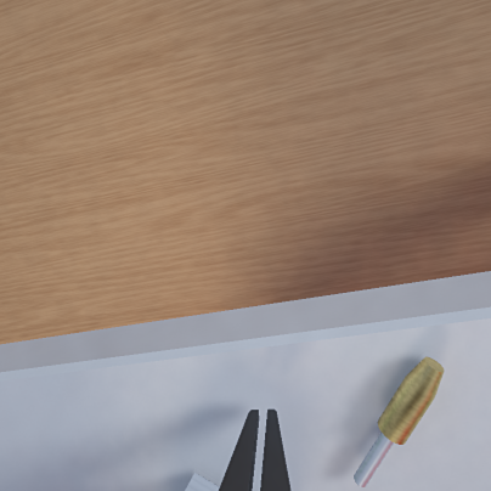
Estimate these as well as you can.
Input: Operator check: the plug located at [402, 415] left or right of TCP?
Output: right
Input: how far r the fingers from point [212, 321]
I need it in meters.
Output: around 0.039 meters
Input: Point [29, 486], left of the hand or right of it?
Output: left
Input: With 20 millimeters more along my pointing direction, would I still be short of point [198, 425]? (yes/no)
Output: no
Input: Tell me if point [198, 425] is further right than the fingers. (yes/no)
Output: no
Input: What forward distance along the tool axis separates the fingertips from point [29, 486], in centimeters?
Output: around 1.6 centimeters
